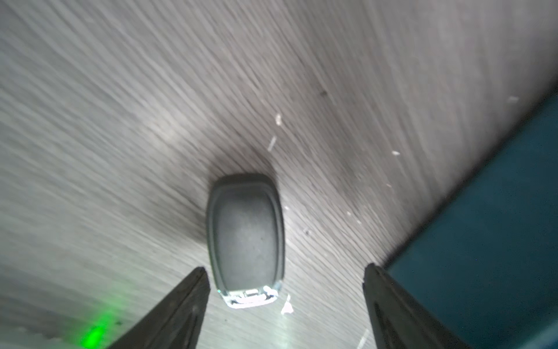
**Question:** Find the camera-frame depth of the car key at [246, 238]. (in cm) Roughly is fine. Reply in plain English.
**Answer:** It's about 9 centimeters away.

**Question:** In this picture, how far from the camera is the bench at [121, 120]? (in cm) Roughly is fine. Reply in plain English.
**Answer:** It's 7 centimeters away.

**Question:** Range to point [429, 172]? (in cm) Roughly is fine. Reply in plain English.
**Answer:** The camera is 11 centimeters from point [429, 172].

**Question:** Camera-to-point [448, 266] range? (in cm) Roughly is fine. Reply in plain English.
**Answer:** It's about 11 centimeters away.

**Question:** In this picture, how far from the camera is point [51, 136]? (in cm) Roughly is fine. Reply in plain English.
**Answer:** It's 7 centimeters away.

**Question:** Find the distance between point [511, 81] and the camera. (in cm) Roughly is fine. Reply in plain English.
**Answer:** Roughly 10 centimeters from the viewpoint.

